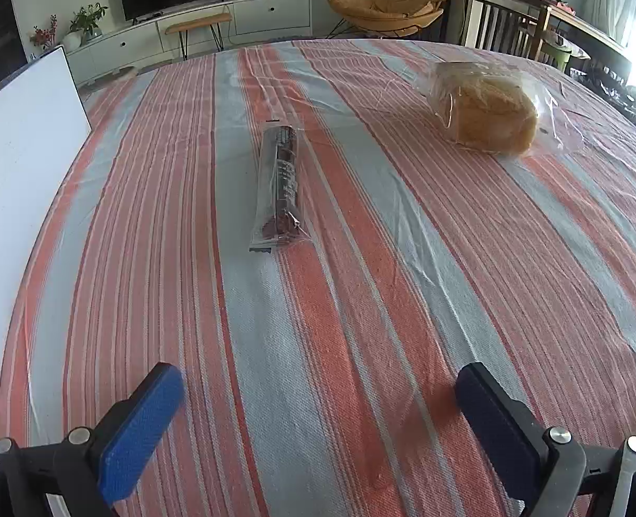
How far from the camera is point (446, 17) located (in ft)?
5.822

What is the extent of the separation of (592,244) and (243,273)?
0.210 meters

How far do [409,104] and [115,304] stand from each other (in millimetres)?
260

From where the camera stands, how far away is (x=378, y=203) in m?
0.167

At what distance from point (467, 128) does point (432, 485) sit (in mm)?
207

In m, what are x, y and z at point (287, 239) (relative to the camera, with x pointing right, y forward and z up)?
(-0.014, 0.149, 0.009)

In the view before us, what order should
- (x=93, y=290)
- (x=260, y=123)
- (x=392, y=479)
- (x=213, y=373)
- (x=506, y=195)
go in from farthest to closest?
(x=260, y=123)
(x=506, y=195)
(x=93, y=290)
(x=213, y=373)
(x=392, y=479)

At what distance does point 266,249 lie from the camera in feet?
0.479

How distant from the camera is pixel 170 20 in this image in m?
1.737

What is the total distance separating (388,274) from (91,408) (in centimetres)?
14.0

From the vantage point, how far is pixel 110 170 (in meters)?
0.194

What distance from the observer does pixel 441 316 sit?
0.410 feet

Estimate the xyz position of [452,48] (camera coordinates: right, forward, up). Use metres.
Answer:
(0.219, 0.415, 0.347)

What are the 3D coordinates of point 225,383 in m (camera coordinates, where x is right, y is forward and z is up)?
(-0.034, 0.108, -0.045)

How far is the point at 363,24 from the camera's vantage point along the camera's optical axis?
1448 millimetres

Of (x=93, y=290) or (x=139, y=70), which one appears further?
(x=139, y=70)

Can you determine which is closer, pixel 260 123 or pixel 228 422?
pixel 228 422

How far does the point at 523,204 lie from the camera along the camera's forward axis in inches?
6.74

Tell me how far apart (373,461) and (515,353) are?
0.073 meters

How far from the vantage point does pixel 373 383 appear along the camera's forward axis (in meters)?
0.108

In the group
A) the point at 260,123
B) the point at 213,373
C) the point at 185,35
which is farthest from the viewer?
the point at 185,35

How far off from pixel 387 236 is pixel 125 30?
8.938ft

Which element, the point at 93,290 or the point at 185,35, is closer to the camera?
the point at 93,290
